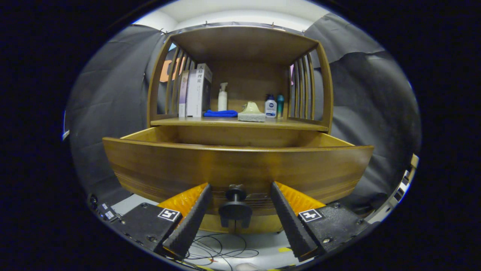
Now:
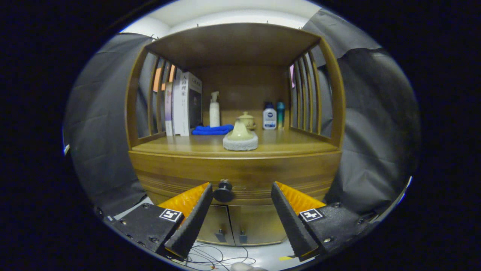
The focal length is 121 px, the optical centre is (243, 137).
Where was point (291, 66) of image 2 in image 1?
[292, 65]
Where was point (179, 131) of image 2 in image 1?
[191, 113]
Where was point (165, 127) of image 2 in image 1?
[179, 108]
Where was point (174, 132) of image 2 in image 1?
[187, 114]
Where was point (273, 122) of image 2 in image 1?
[274, 112]
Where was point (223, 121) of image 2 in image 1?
[229, 108]
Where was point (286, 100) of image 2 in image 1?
[285, 94]
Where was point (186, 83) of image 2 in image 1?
[202, 72]
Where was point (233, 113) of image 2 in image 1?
[239, 102]
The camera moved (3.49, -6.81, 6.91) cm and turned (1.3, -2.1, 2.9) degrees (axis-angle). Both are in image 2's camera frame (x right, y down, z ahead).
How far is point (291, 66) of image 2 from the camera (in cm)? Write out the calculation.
Same point in image 1: (292, 65)
Lens distortion: too large to triangulate
Depth by eye ≈ 44.2 cm
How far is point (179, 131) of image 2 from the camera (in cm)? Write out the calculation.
Same point in image 1: (191, 113)
Lens distortion: too large to triangulate
Depth by eye ≈ 40.3 cm
